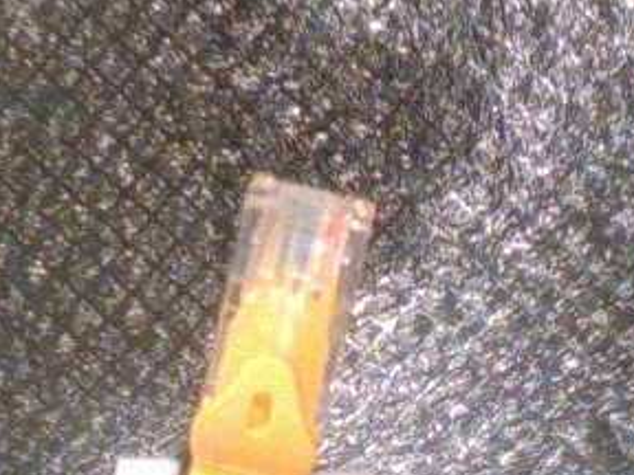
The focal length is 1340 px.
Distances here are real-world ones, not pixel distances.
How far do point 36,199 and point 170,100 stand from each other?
0.138 feet

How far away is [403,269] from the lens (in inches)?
13.44

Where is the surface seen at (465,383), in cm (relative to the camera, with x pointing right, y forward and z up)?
(3.8, 34.7, -3.7)

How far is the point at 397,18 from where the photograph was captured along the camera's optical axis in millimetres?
327

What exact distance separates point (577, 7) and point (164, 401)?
0.468 ft

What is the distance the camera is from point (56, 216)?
0.34 m

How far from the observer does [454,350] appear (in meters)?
0.34

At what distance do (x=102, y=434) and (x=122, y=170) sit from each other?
6.9 centimetres

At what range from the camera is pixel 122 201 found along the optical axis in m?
0.34

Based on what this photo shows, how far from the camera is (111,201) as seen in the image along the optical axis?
33.4cm

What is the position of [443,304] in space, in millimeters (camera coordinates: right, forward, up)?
(32, 343, -17)

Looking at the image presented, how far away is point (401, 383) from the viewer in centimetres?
34.6

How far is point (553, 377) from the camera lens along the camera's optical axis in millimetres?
347

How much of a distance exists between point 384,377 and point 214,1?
0.10 metres
